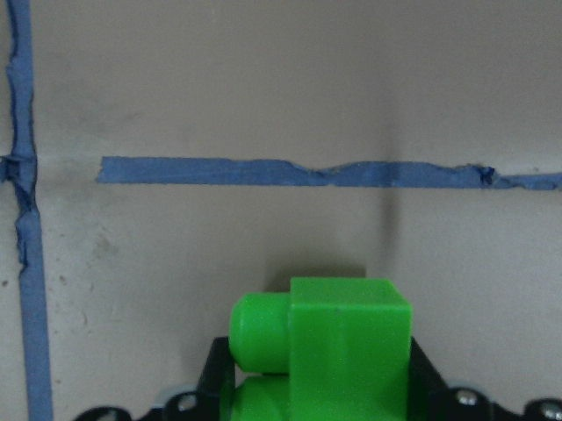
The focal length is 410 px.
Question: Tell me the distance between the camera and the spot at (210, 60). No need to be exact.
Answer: about 0.15 metres

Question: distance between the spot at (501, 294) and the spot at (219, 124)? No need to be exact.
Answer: about 0.13 metres

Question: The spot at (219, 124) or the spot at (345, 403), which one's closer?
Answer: the spot at (345, 403)

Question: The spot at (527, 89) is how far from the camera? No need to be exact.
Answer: about 0.16 metres

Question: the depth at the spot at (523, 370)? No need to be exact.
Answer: about 0.17 metres

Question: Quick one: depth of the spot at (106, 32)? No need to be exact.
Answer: about 0.15 metres

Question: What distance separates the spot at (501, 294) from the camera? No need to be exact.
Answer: about 0.17 metres

